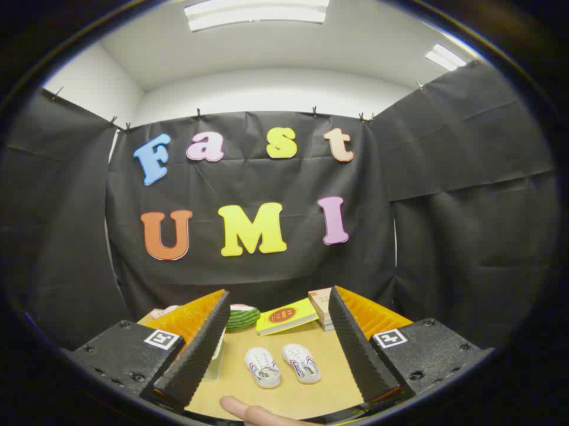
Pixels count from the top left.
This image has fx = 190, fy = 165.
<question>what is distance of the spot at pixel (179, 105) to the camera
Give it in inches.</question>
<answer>42.7 inches, roughly.</answer>
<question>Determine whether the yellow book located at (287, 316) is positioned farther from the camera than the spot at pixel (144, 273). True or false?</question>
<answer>false</answer>
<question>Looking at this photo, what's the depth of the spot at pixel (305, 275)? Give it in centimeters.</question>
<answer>Depth: 102.2 centimeters.</answer>
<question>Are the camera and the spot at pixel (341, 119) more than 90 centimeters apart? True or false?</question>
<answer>true</answer>
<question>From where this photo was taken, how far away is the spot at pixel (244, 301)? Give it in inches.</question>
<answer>Maybe 36.9 inches.</answer>
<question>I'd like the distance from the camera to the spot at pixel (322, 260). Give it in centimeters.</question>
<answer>Close to 105.1 centimeters.</answer>
